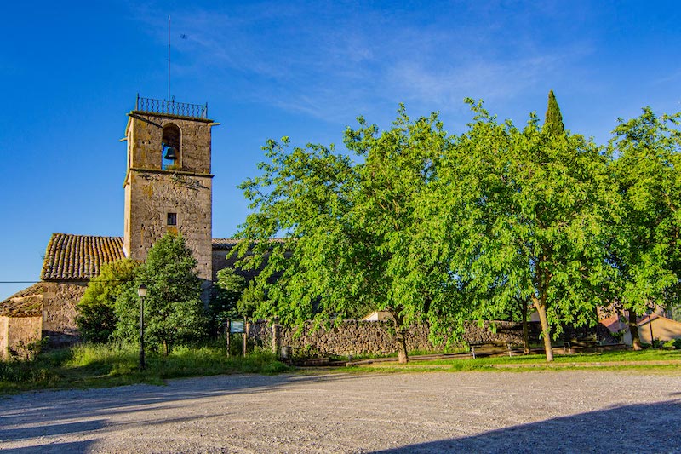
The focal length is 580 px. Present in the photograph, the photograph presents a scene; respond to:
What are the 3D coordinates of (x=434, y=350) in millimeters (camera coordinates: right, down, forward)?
(4610, 6050, 28344)

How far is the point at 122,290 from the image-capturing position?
2662 centimetres

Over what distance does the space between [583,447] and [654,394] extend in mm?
5492

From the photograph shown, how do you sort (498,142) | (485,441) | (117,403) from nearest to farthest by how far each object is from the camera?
(485,441) < (117,403) < (498,142)

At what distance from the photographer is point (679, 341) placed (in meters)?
35.8

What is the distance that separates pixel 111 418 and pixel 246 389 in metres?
5.22

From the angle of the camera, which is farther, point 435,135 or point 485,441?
point 435,135

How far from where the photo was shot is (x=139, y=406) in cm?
1148

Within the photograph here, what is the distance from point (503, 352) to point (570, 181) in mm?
10865

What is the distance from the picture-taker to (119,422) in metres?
9.19

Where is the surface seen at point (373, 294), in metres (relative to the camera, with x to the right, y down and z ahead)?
(1.24, 2.55, 21.89)

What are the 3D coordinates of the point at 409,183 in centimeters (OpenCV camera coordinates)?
(256, -160, 2134)

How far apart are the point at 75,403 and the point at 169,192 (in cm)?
1828

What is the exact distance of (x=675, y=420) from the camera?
805 centimetres

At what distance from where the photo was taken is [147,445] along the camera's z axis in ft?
23.0

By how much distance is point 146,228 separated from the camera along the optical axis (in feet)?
95.6

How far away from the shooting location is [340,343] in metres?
26.4

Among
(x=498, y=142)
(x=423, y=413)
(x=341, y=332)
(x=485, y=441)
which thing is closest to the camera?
(x=485, y=441)

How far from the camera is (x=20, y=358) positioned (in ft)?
82.7

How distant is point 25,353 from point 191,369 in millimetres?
10749

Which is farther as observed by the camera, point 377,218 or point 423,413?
point 377,218

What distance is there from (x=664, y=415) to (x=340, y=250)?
13329 millimetres
